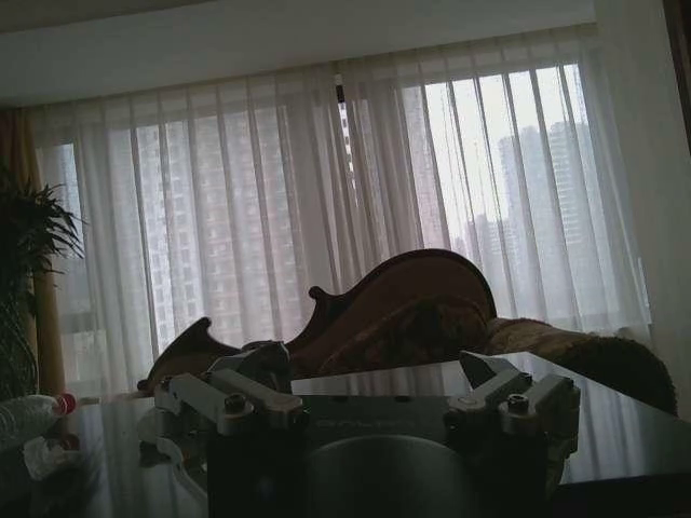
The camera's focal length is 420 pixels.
The spot at (298, 218) lies at roughly 2.59 m from the camera.
The estimated depth of the spot at (287, 148) from the camera is 2.61 m.
Looking through the camera, the spot at (230, 237) is about 2.59 m away.
The spot at (609, 305) is at a depth of 2.48 m.
The distance from the spot at (287, 148) to the spot at (230, 237) is 0.66 m.
The camera is separated from the spot at (212, 162) by 2.62 m.
